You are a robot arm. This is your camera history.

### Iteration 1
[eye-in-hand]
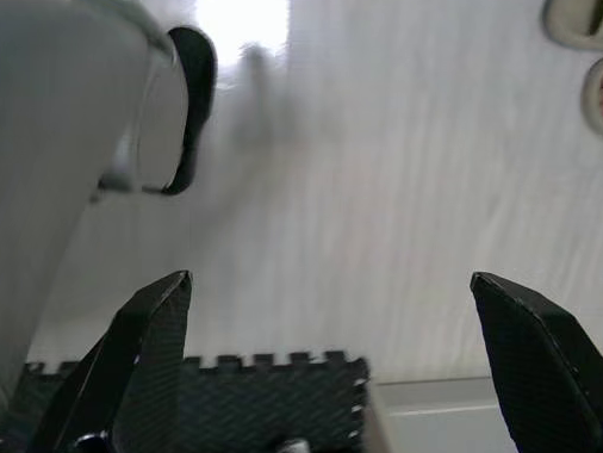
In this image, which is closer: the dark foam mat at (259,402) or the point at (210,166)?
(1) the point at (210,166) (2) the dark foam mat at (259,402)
1
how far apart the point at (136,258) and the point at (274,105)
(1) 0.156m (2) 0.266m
2
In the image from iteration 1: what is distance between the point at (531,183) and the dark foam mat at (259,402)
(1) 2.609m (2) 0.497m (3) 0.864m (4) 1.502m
2
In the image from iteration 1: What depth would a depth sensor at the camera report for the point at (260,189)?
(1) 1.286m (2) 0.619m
2

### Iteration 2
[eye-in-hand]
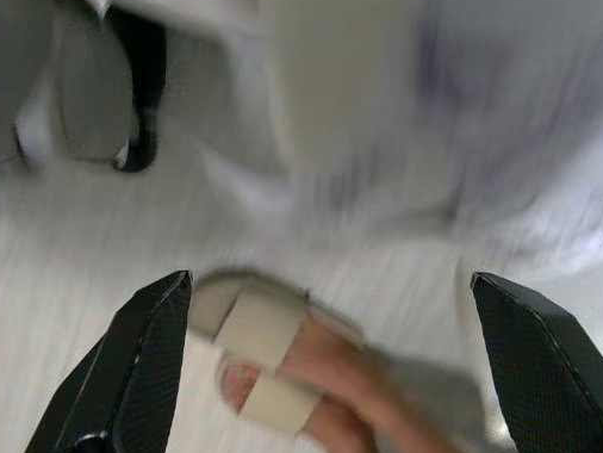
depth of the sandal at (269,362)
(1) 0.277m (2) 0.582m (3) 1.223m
2
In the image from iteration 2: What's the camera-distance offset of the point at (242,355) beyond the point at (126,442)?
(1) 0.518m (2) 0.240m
1
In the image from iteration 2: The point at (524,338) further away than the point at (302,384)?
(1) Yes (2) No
2

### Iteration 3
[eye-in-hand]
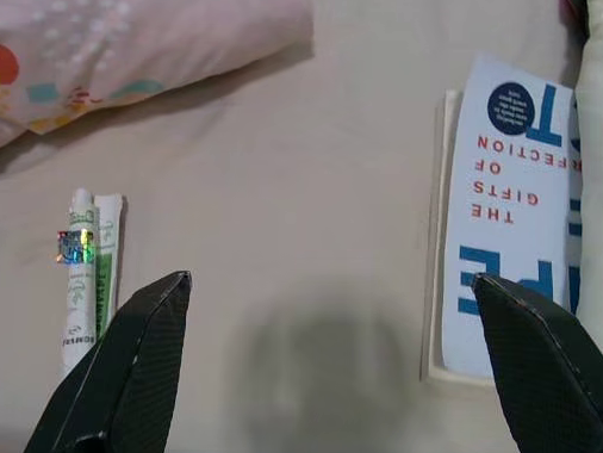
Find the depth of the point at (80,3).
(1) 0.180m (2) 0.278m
2
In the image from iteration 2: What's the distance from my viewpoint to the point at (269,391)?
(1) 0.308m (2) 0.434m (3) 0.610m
3

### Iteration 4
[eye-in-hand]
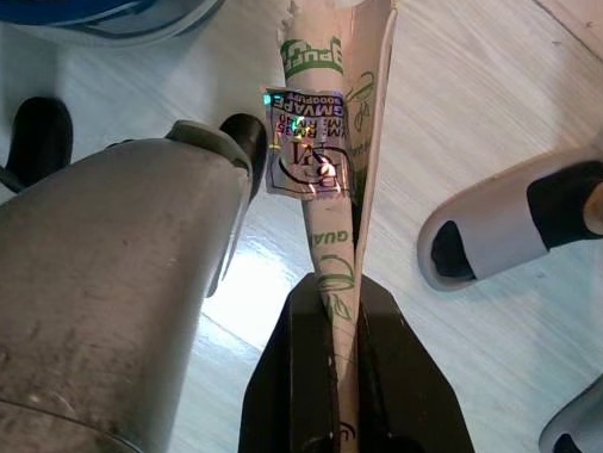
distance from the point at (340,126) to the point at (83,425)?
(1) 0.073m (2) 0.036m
1
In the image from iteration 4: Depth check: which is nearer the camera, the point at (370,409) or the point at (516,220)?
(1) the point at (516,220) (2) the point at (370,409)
2
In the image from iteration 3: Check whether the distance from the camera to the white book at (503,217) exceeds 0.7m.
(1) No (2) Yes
1
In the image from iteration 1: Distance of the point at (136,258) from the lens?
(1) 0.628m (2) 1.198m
1
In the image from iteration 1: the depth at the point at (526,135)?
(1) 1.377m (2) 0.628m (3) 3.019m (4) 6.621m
2
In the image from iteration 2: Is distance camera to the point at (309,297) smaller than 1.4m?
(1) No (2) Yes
2
